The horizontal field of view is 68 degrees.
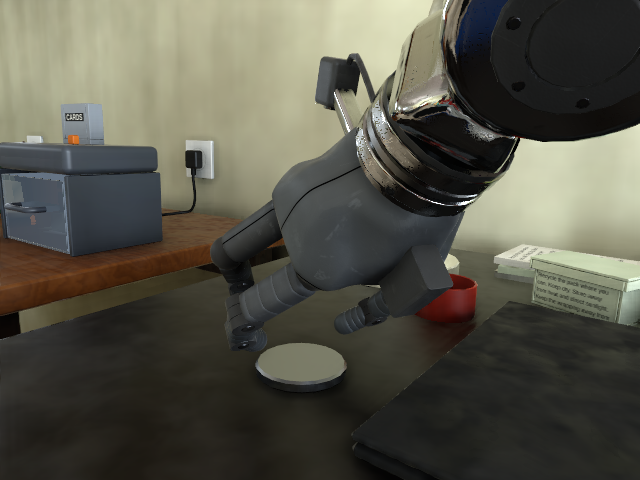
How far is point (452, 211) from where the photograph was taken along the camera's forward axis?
18.9cm

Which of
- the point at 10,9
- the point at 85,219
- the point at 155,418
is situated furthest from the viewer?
the point at 10,9

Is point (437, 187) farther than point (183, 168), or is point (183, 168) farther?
point (183, 168)

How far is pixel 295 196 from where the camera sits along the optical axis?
0.684ft

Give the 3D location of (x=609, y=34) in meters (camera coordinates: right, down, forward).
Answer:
(0.069, -0.049, 0.115)

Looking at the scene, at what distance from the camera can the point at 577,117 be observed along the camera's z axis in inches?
5.32

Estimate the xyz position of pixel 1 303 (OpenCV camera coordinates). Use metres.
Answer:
(-0.344, 0.069, 0.516)

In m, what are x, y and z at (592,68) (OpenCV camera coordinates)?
(0.069, -0.044, 0.122)

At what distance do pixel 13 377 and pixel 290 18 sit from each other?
0.780 meters

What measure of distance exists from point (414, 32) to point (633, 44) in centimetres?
8.4

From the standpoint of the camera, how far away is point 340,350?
362 millimetres

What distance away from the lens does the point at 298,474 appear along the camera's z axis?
0.225 m

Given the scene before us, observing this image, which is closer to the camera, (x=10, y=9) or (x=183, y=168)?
(x=183, y=168)

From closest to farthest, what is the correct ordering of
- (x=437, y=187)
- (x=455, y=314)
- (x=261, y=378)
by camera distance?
(x=437, y=187)
(x=261, y=378)
(x=455, y=314)

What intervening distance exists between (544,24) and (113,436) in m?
0.261

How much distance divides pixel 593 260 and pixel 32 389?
1.585 feet

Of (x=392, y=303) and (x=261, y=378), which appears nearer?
(x=392, y=303)

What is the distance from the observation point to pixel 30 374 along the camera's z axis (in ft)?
1.023

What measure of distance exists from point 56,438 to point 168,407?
5.8 centimetres

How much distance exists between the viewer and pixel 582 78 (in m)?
0.124

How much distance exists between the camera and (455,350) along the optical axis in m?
0.331

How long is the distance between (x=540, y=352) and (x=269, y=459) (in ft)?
0.672

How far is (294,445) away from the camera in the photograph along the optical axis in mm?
246
